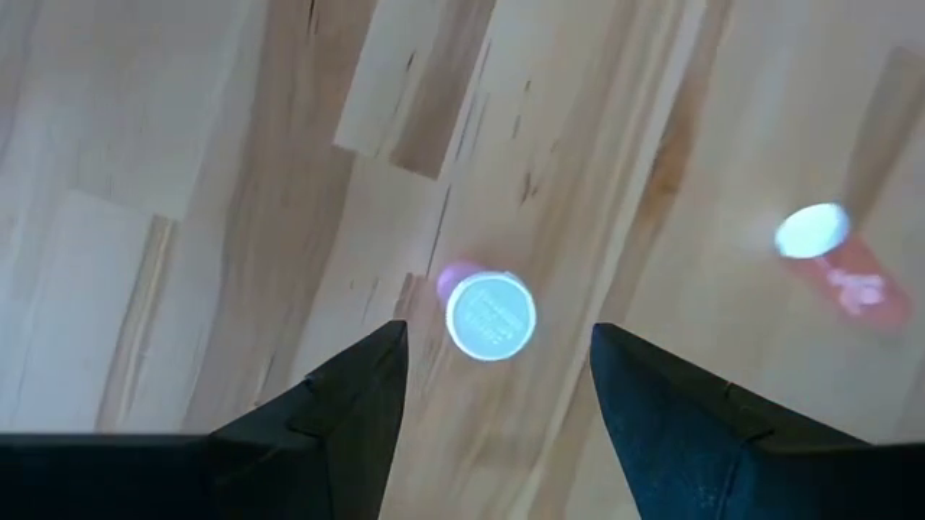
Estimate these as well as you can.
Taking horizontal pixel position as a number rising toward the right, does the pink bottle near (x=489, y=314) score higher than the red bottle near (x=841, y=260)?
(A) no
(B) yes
(A)
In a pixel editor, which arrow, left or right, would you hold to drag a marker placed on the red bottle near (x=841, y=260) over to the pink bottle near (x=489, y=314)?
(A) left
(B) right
(A)
